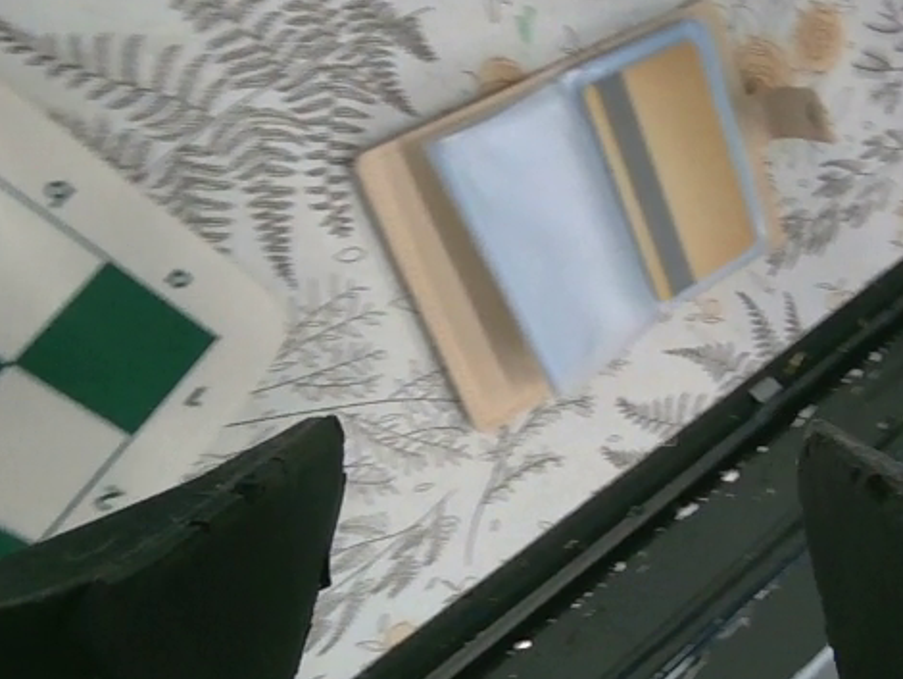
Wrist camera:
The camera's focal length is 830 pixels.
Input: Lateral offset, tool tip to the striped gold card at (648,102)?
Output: Close to 2.8 cm to the right.
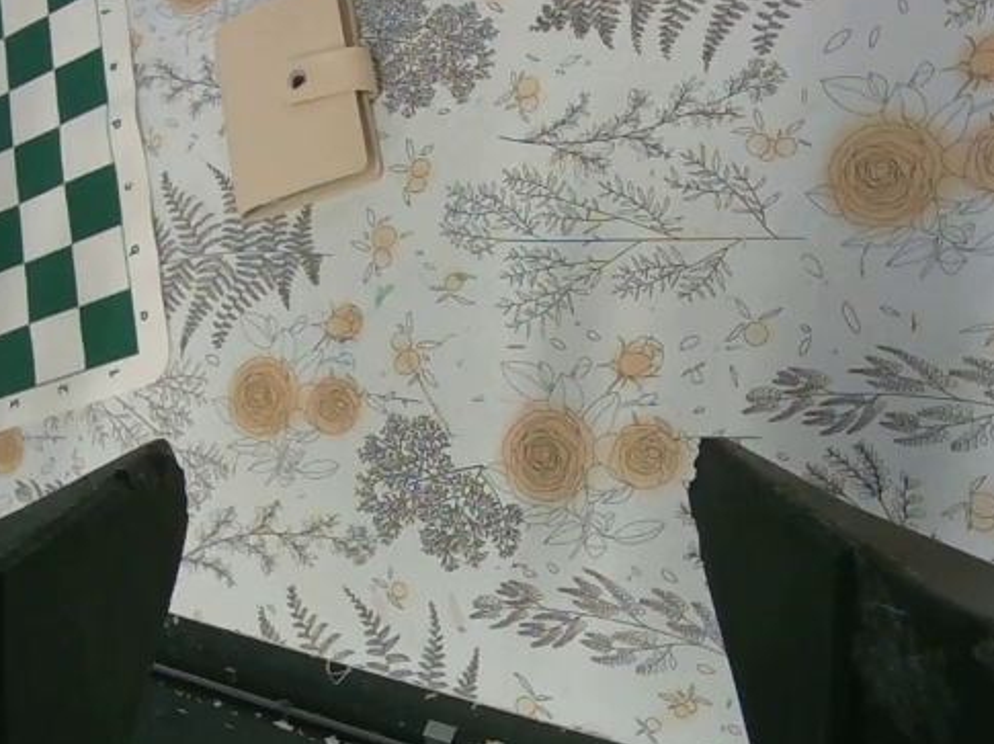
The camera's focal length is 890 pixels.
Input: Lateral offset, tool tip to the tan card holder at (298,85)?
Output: Close to 7.0 cm to the left.
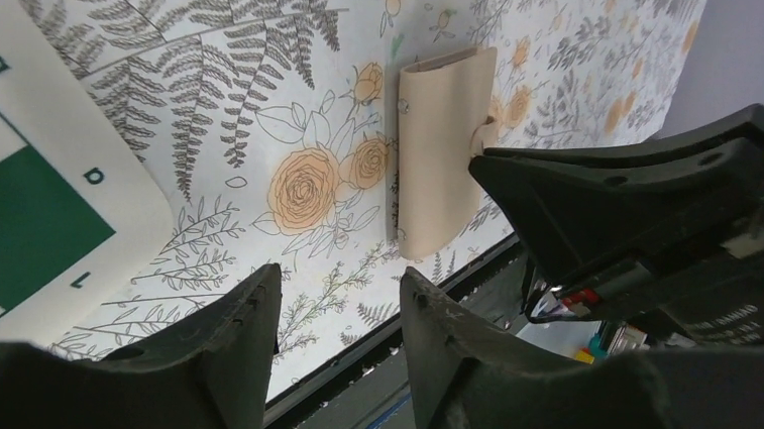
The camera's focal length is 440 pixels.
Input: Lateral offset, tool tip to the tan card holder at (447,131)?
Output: Close to 5.5 cm to the right.
